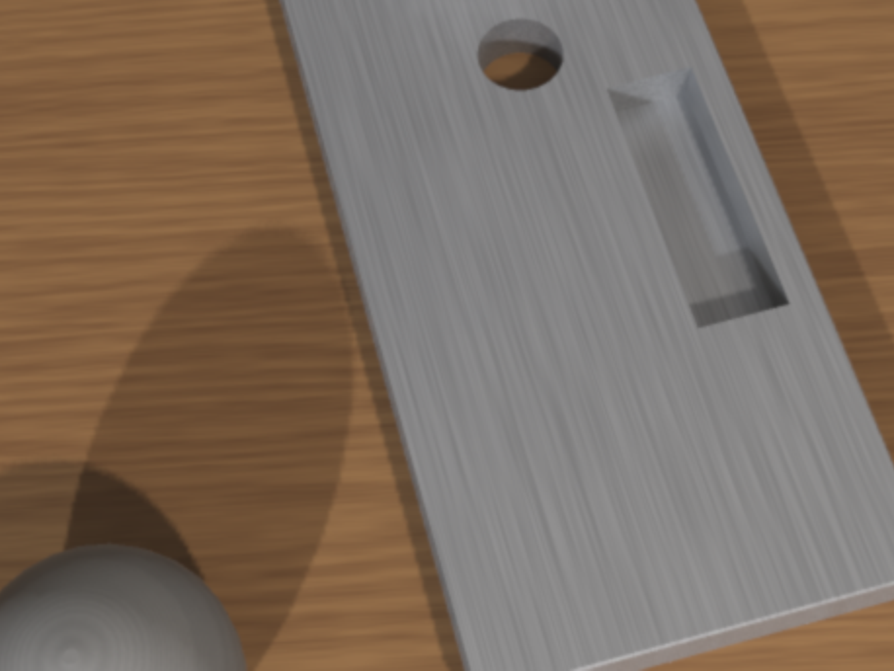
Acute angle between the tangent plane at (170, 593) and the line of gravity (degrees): 40°
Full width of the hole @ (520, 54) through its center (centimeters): 1.9 cm
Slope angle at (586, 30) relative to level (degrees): 0°
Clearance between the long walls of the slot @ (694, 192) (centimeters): 1.9 cm
